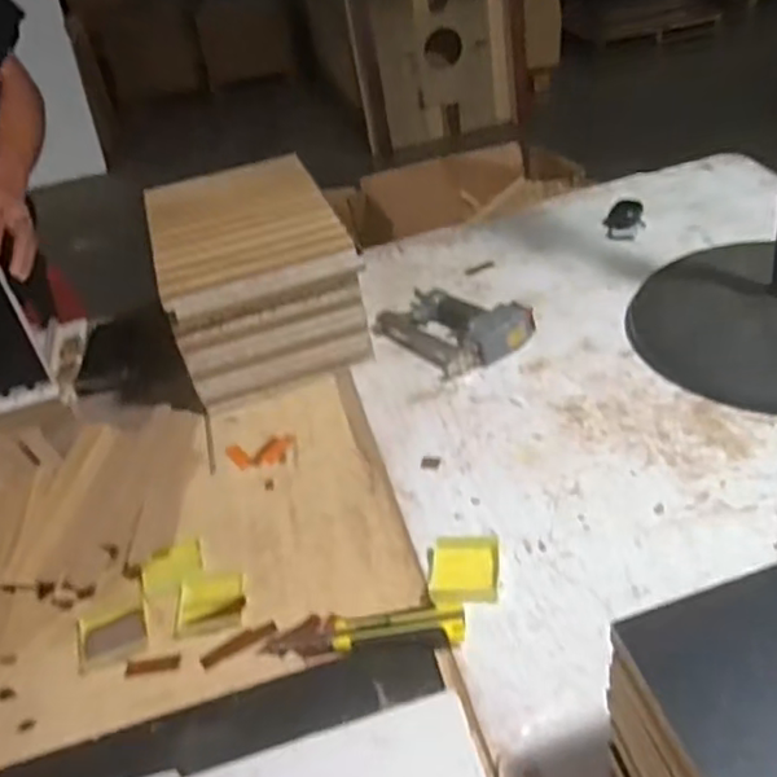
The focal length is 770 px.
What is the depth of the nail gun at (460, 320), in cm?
104.3
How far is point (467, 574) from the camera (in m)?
0.738
